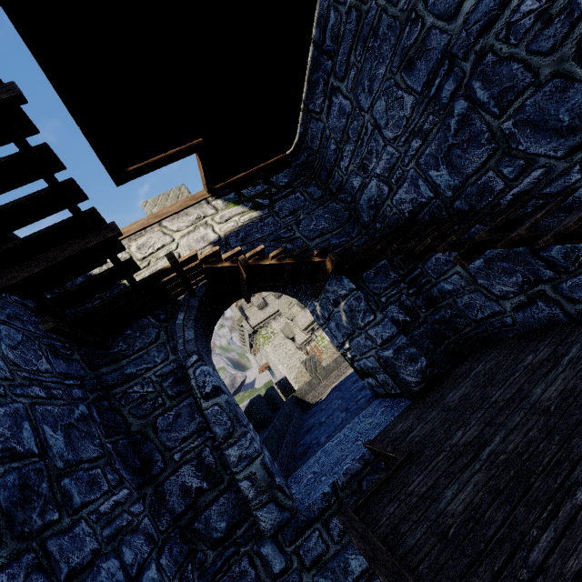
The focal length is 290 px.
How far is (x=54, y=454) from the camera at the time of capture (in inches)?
119

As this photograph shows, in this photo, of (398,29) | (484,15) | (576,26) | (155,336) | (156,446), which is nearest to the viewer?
(576,26)

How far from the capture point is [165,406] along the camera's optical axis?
4840 mm

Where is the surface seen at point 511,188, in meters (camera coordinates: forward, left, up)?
(3.73, -2.83, 1.31)

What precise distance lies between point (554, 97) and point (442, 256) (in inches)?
104

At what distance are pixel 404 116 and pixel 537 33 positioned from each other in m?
1.72

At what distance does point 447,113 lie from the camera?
3.87 metres

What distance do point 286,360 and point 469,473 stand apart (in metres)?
38.3

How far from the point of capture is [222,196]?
647cm

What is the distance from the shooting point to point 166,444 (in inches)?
183

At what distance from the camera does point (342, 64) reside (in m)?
4.78

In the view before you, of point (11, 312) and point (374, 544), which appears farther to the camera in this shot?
point (11, 312)

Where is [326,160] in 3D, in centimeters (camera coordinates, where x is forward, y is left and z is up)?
(640, -79, 287)

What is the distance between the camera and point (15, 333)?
366 cm

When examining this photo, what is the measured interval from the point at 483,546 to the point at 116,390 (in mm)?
5033

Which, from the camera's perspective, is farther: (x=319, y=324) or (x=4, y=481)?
(x=319, y=324)

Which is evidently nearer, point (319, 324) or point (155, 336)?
point (155, 336)

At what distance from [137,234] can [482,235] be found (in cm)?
592

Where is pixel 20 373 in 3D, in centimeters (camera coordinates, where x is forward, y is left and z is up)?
(331, 307, -94)

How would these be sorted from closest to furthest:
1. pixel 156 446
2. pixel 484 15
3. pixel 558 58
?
1. pixel 558 58
2. pixel 484 15
3. pixel 156 446

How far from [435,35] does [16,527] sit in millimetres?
6347

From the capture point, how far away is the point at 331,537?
4.45 meters

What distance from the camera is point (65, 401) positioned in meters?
3.78
